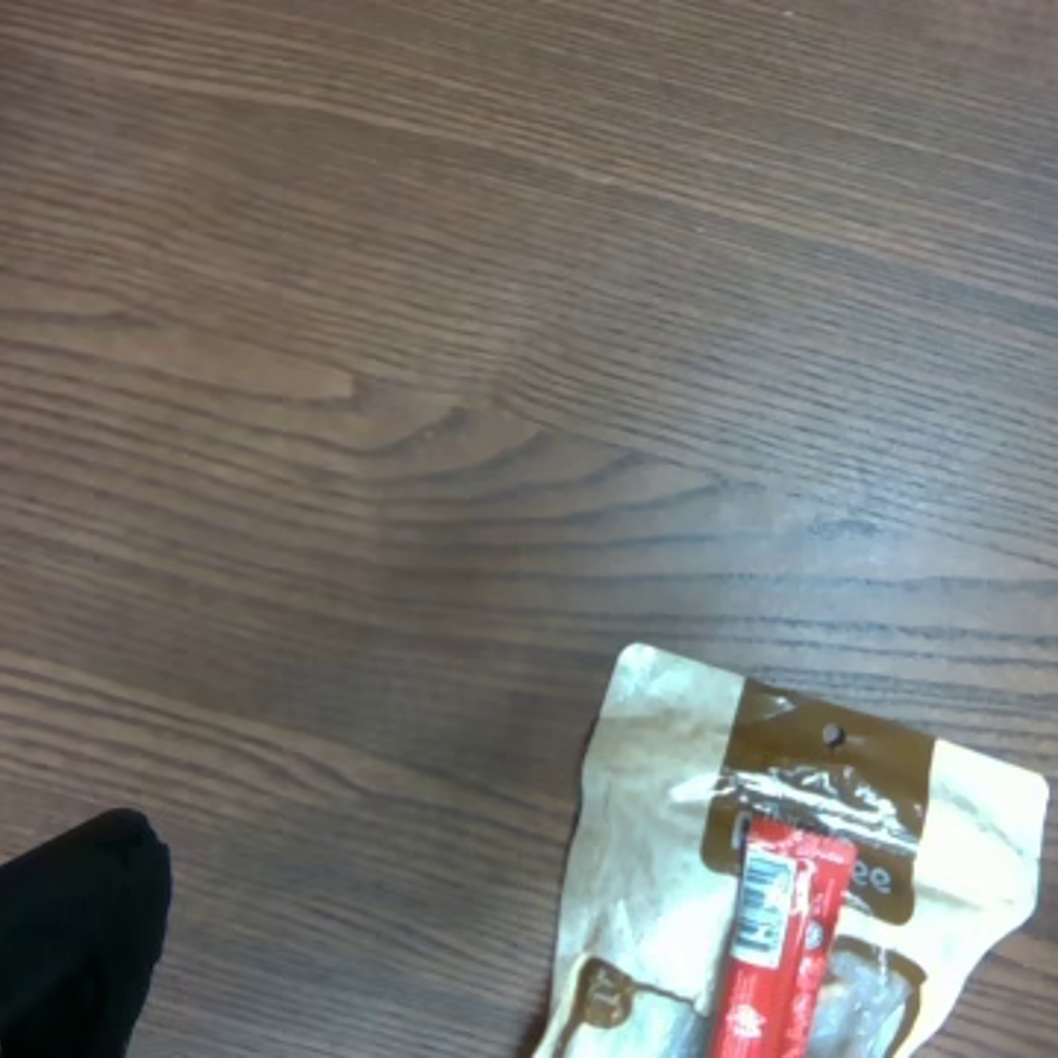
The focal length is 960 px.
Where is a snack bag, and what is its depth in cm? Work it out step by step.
Position in the image: (739, 774)
Opposite edges: (573, 848), (1022, 923)
Size in the image = √((1022 - 573)² + (923 - 848)²) = 455 px
True size ≈ 15.2 cm
Depth = focal length × true size / size in the image = 960 × 15.2 / 455 = 32.1 cm
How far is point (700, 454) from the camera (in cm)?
33.4
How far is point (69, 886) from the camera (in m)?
0.078
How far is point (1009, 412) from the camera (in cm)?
33.7
